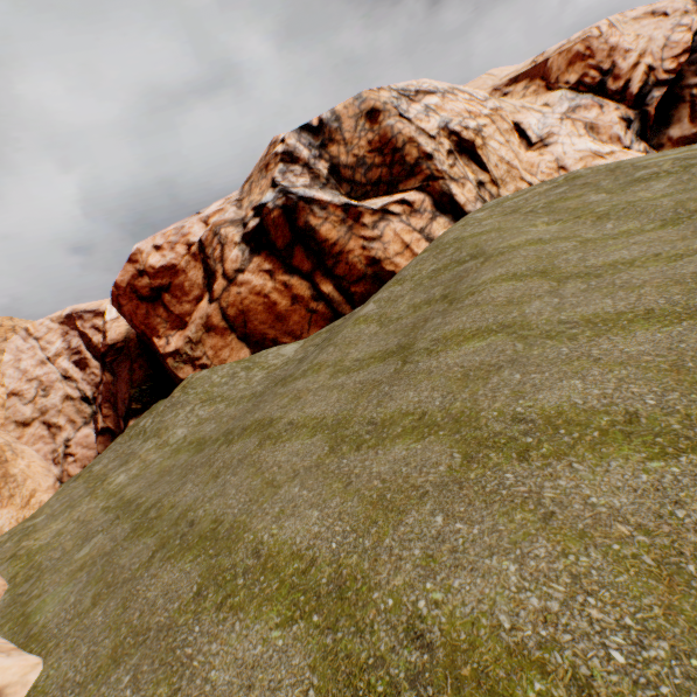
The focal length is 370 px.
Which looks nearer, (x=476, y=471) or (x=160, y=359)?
(x=476, y=471)

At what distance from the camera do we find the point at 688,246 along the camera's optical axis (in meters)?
8.31

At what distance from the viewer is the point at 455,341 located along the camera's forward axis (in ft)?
28.5

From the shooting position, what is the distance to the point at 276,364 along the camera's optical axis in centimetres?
2125

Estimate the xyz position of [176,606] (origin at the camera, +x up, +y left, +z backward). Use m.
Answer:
(-3.66, 2.44, -5.29)

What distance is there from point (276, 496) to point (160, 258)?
83.7 ft

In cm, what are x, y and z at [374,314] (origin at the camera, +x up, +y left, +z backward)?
(138, -103, -1519)

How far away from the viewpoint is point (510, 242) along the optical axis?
13.9 m

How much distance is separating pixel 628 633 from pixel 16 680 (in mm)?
8703

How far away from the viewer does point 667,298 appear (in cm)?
660

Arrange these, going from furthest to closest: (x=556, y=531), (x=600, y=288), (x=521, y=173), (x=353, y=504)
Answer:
(x=521, y=173), (x=600, y=288), (x=353, y=504), (x=556, y=531)

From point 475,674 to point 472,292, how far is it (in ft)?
32.0

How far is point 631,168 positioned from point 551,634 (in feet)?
66.2

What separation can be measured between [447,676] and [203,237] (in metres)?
27.2

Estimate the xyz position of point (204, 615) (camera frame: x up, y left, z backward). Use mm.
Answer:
(-3420, 1842, -4772)

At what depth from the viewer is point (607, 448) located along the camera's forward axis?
13.5 feet

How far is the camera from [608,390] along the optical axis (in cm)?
496

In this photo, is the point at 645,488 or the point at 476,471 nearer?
the point at 645,488

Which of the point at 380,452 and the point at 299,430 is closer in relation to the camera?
the point at 380,452

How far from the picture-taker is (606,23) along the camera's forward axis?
32.6m

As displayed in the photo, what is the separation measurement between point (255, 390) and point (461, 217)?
1603 cm

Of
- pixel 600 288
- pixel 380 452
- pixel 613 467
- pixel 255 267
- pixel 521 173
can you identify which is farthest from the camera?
pixel 521 173

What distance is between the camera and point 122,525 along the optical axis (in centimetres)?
1098
